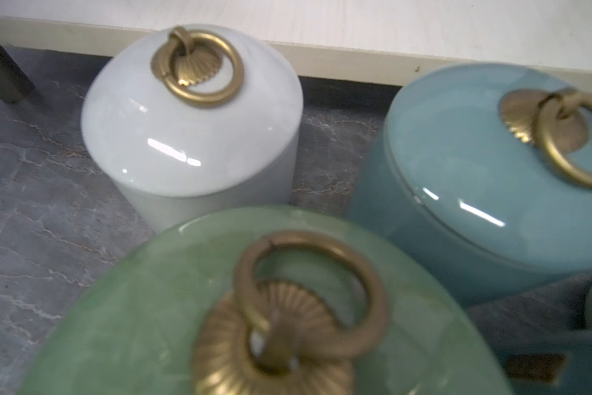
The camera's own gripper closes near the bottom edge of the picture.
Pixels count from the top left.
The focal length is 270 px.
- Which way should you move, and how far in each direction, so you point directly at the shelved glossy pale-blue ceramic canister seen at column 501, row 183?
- right: 6.2 cm; up: 6.3 cm
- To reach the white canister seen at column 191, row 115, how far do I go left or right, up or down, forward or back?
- left: 2.1 cm; up: 7.8 cm; forward: 1.6 cm
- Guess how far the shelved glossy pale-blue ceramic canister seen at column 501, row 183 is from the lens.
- ~7.1 cm
